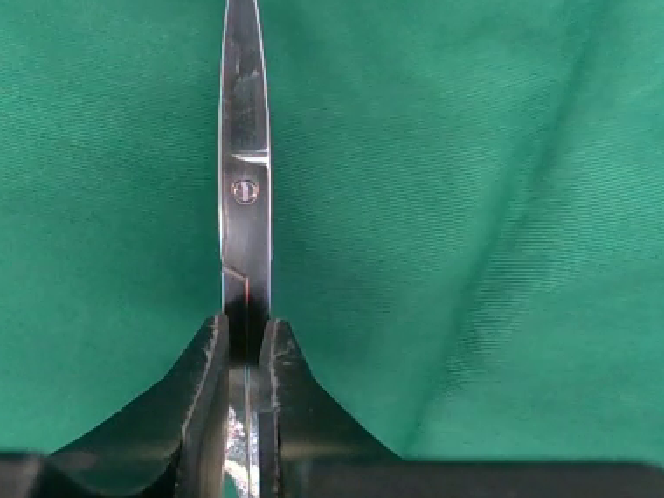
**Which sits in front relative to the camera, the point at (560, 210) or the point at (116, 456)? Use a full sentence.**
Looking at the point at (560, 210) and the point at (116, 456), what sits nearer the lens is the point at (116, 456).

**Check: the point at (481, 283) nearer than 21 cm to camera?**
Yes

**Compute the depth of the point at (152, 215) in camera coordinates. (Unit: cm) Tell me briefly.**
The depth of the point at (152, 215) is 15.4 cm.

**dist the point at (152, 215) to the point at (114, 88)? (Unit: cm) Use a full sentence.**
In the real scene, the point at (152, 215) and the point at (114, 88) are separated by 3.0 cm, point to point.

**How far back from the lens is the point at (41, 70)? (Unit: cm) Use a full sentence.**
The camera is separated from the point at (41, 70) by 14.0 cm.

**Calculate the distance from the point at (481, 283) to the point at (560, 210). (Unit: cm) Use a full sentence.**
The distance separating the point at (481, 283) and the point at (560, 210) is roughly 2.3 cm.

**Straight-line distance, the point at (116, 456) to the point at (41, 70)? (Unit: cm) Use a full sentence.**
As the crow flies, the point at (116, 456) to the point at (41, 70) is 9.8 cm.

